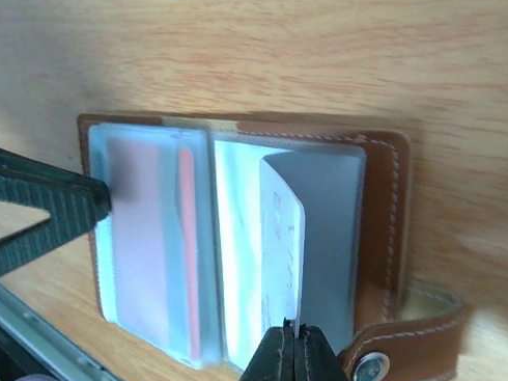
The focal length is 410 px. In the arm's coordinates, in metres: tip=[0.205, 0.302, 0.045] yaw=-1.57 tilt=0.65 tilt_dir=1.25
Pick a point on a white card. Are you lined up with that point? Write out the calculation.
White card: at (282, 243)
Where the gripper would land if lowered vertically: (341, 309)
Error right in the image ≈ -0.007 m
Error up in the image ≈ 0.024 m
Image right, in the arm's axes = (cos(yaw), sin(yaw)) = (cos(-1.57), sin(-1.57)) = (0.001, -1.000)
Image up, in the arm's axes = (-sin(yaw), cos(yaw)) = (1.000, 0.001)
Move = error right · image right + error up · image up = -0.007 · (0.001, -1.000) + 0.024 · (1.000, 0.001) = (0.024, 0.007) m
Target = tip + move = (0.205, 0.302) + (0.024, 0.007) = (0.229, 0.309) m
Distance to move = √(0.024² + 0.007²) = 0.025 m
Lined up (within 0.02 m)? 0.025 ≥ 0.02, so no
